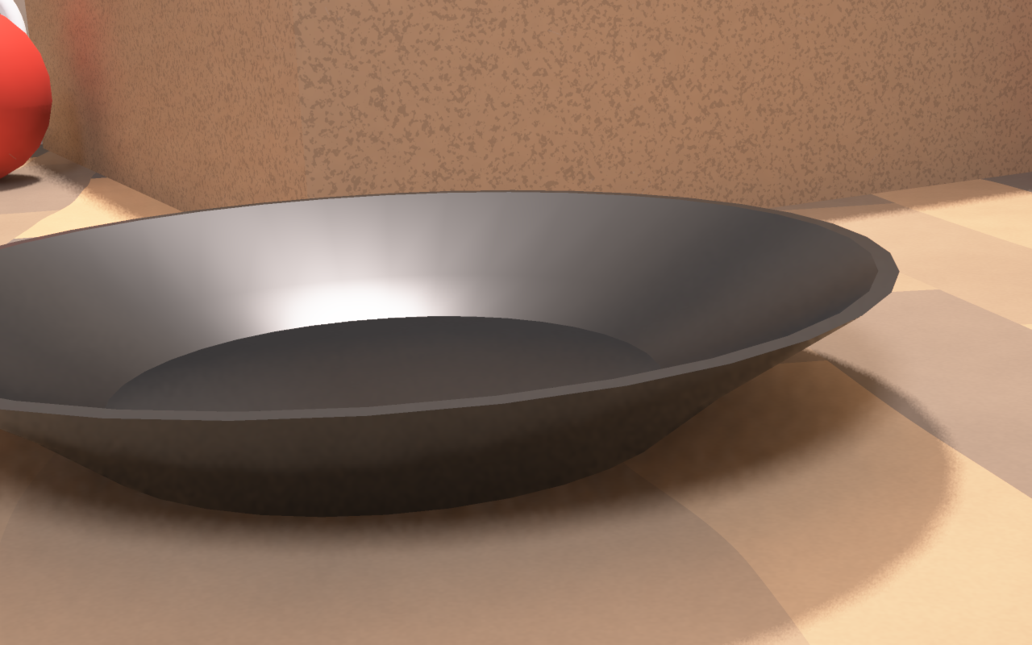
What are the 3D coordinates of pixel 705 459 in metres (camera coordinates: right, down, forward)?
(0.027, 0.020, 0.186)

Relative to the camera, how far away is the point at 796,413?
0.205 meters

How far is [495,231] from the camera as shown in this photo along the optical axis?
277 millimetres

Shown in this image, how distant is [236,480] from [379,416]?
0.033 meters

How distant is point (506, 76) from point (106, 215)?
16.5cm

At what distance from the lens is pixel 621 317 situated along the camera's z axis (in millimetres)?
244

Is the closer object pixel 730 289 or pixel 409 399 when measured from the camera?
pixel 409 399

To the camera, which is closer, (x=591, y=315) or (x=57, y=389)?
(x=57, y=389)

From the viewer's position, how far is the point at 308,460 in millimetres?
149

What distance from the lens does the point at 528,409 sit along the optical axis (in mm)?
140

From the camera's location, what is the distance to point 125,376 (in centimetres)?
22.4

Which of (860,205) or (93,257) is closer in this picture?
(93,257)

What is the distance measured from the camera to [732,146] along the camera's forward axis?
38.6 centimetres

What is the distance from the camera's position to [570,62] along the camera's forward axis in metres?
0.354

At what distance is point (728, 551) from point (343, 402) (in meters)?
0.075

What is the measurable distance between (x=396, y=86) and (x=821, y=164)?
14.5cm

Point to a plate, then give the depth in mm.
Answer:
(405, 339), 243 mm

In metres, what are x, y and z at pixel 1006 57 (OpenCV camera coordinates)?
(0.164, -0.088, 0.434)
